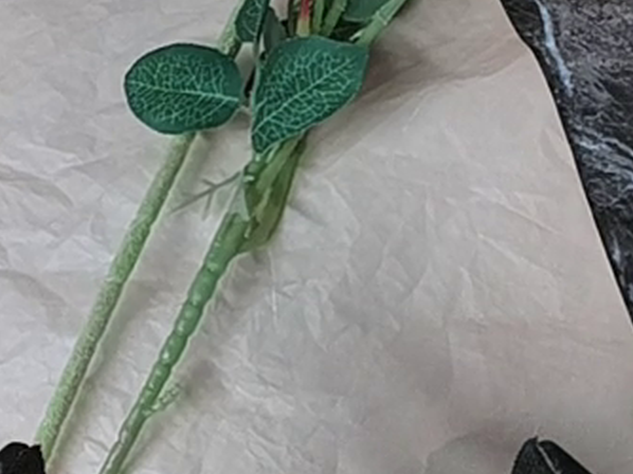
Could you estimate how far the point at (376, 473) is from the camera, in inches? 6.3 inches
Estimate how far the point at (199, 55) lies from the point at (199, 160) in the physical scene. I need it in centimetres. 3.3 centimetres
